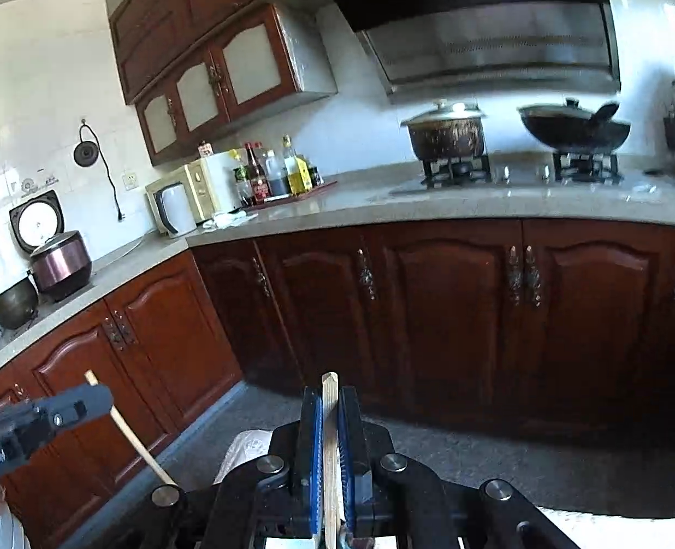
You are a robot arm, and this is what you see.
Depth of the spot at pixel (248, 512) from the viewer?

The spot at pixel (248, 512) sits about 5.9cm away.

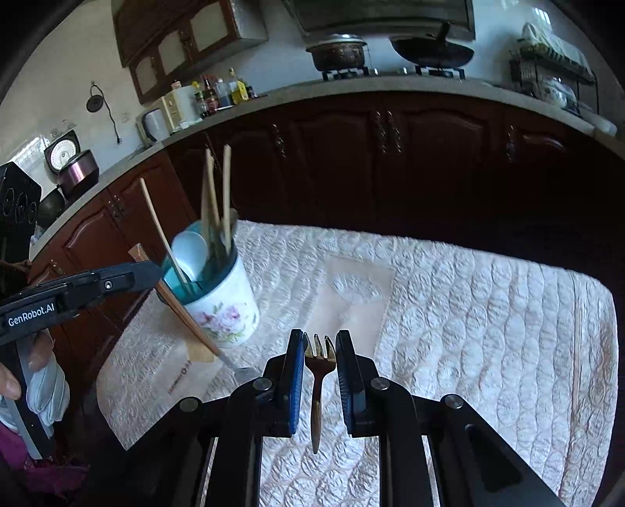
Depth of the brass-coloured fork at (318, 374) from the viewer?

The brass-coloured fork at (318, 374) sits about 11.3cm away.

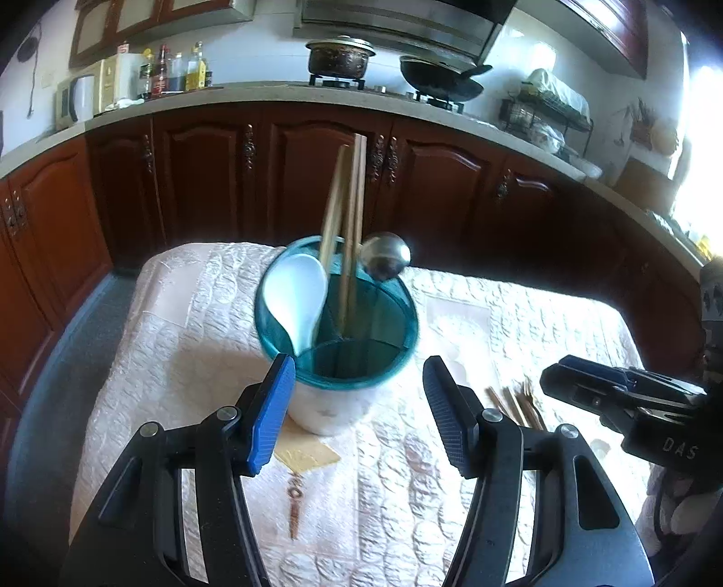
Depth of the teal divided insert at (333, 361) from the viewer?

The teal divided insert at (333, 361) sits about 21.9cm away.

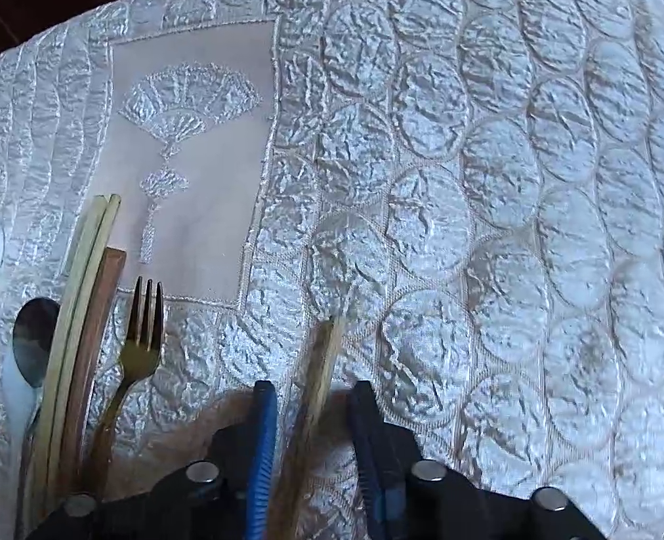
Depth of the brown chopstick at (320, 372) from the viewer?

The brown chopstick at (320, 372) sits about 12.6cm away.

